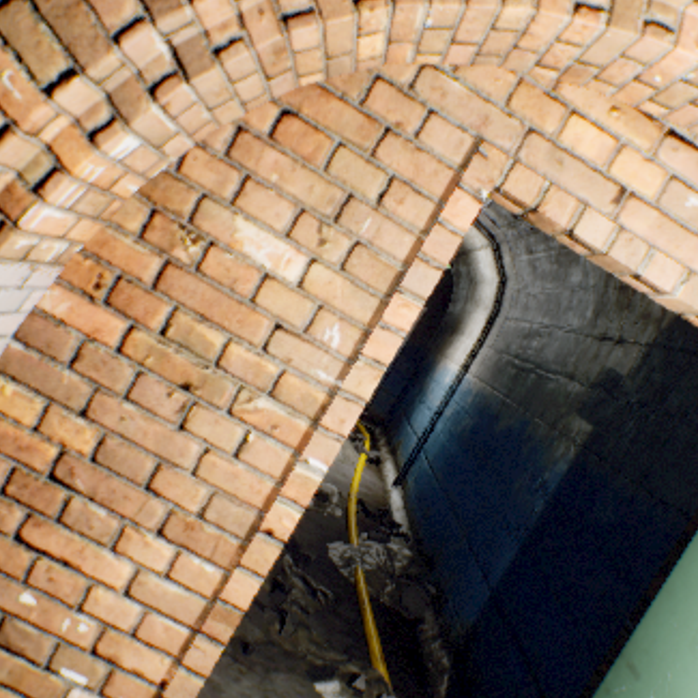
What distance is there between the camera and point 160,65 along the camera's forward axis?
1.42m

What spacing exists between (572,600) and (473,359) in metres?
4.48

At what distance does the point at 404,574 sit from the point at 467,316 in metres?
4.49

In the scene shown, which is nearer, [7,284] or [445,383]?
[7,284]

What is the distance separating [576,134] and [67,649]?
1989 mm

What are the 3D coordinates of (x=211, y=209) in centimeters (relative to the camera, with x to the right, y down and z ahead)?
(-35, -36, 184)

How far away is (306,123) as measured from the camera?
1.83m

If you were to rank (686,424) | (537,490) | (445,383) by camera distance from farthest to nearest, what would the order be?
(445,383) → (537,490) → (686,424)

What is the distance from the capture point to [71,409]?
188cm

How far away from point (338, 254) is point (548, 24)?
2.43 ft

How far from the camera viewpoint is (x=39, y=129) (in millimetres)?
1376

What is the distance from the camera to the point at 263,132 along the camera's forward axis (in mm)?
1827

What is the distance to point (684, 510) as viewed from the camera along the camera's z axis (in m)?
2.63

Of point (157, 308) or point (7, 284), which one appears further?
point (157, 308)

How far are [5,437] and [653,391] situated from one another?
2861mm

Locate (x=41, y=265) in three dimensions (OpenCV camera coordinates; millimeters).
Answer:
(-712, -193, 1665)

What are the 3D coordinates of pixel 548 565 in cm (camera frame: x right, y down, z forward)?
(103, 111, 342)

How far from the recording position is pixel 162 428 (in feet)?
6.20

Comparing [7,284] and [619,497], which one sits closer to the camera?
[7,284]

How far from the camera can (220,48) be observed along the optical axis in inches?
55.7

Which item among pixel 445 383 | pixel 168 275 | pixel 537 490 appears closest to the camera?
pixel 168 275

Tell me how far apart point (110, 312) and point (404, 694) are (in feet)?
8.96

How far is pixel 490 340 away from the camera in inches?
283
